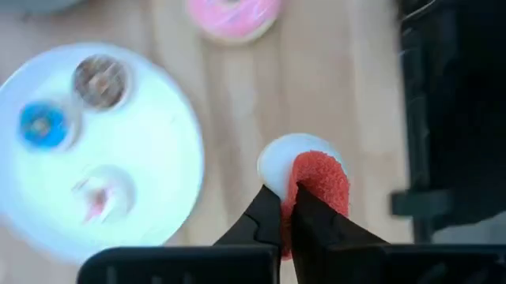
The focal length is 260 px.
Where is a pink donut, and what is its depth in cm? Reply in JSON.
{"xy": [236, 20], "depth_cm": 22.0}
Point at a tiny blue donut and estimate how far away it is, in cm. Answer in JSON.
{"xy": [44, 123], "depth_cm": 23.1}
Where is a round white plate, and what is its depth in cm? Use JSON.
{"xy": [141, 137], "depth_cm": 24.6}
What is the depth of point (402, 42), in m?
0.249
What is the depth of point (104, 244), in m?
0.243
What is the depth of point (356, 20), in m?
0.248
